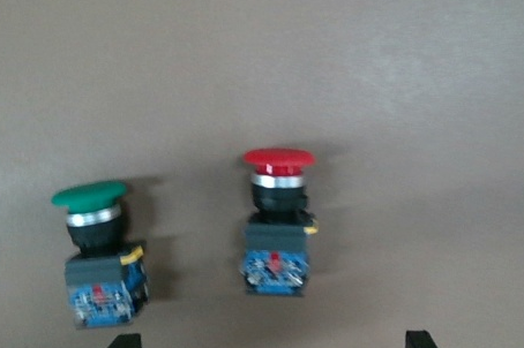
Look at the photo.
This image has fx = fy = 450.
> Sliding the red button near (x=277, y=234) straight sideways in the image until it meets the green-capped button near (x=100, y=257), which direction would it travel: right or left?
Left.
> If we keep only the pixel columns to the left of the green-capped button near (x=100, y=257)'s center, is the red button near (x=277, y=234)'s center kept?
No.
